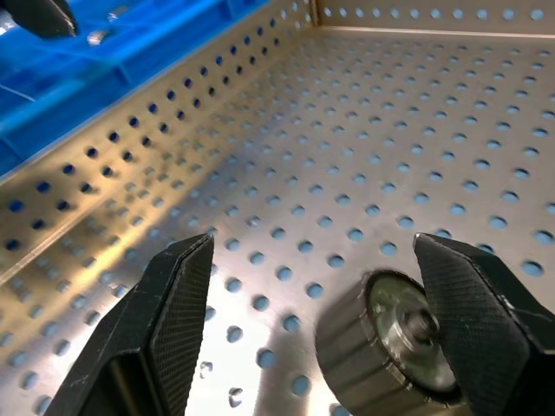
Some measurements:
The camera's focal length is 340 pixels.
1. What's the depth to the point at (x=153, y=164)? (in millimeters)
221 mm.
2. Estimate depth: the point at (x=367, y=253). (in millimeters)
147 mm.
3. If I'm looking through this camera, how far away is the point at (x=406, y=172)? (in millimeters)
175 mm.
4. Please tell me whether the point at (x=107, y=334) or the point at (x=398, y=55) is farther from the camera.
The point at (x=398, y=55).
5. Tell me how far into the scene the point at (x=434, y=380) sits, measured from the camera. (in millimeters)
86 mm.
